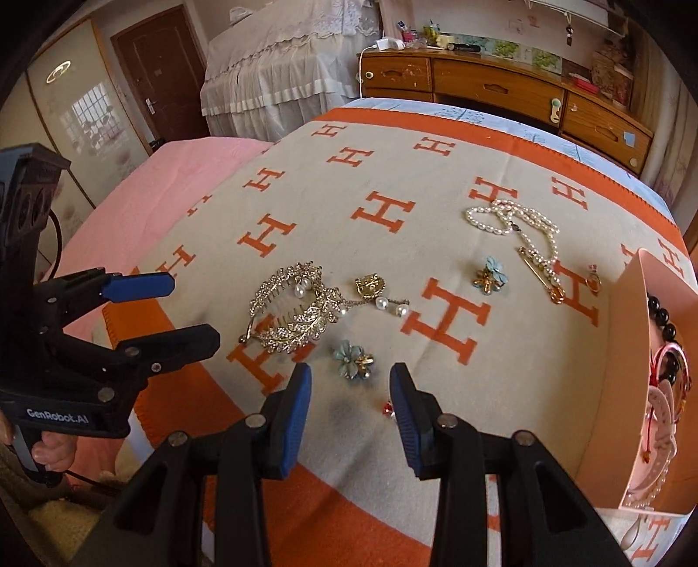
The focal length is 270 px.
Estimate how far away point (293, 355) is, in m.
0.161
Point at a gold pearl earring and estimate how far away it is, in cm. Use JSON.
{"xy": [375, 290], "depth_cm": 17.1}
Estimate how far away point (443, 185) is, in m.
0.229
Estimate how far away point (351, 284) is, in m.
0.182
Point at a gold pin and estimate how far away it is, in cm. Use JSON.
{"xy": [541, 273], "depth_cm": 15.9}
